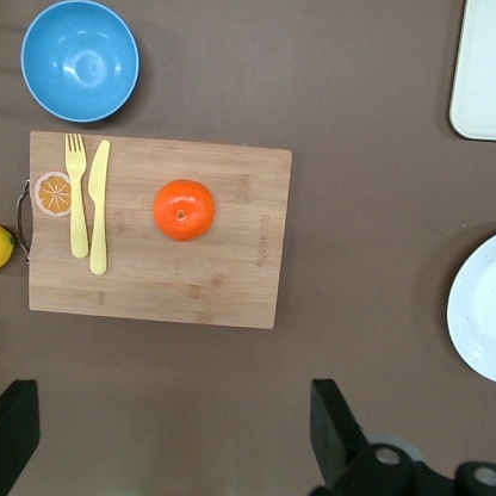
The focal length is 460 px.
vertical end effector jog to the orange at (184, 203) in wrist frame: up by 43 mm
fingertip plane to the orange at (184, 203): 376 mm
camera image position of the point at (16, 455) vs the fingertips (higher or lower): lower
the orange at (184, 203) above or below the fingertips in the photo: above
